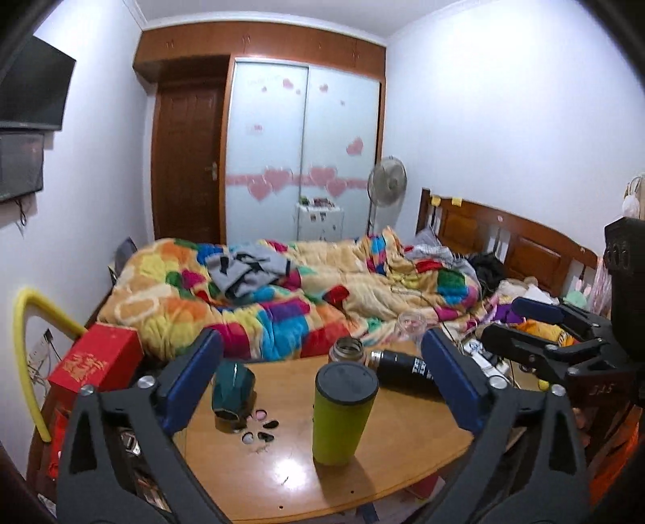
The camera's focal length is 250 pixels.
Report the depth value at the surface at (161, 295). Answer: 0.65 m.
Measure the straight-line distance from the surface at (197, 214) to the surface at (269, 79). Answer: 1.66 m.
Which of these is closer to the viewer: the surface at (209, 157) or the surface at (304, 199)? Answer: The surface at (304, 199).
